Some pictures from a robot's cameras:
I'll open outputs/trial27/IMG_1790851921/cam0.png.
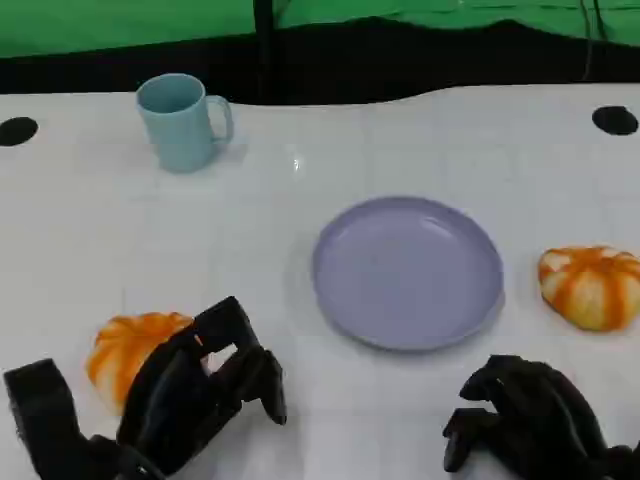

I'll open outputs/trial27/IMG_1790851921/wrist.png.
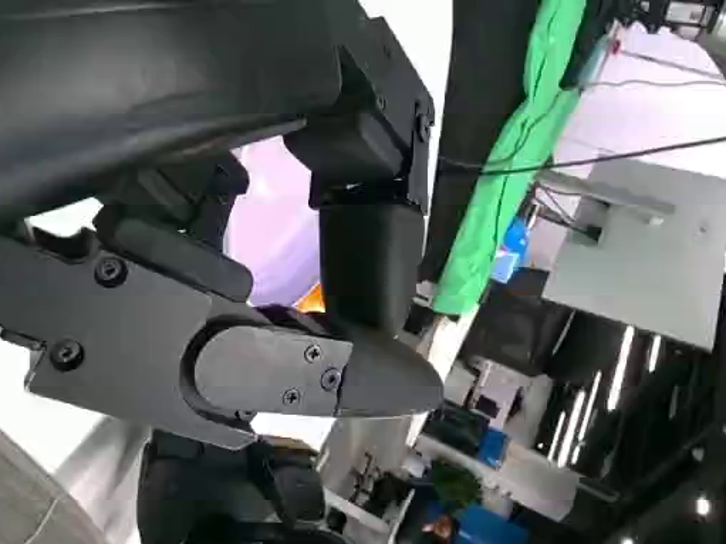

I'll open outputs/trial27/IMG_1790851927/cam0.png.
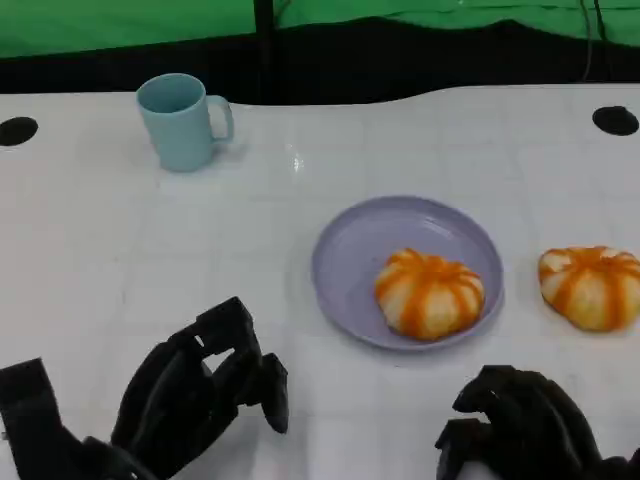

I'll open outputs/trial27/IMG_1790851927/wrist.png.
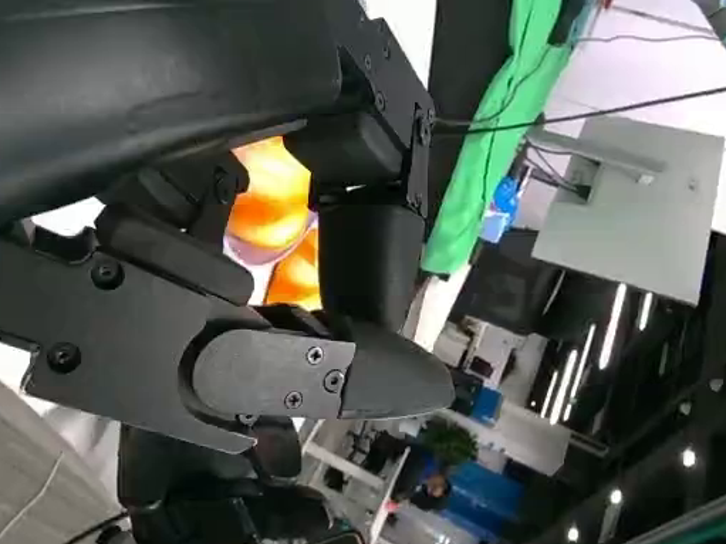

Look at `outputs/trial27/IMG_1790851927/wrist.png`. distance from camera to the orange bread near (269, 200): 0.33 m
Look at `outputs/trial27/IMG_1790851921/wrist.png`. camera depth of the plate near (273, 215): 0.37 m
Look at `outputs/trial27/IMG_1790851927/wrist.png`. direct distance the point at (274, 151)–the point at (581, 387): 5.37 m
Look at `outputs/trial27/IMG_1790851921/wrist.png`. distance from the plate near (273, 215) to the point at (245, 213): 0.04 m
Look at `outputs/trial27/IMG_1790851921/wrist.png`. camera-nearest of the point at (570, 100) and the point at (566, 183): the point at (570, 100)
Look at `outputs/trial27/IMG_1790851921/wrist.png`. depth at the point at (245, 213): 0.33 m
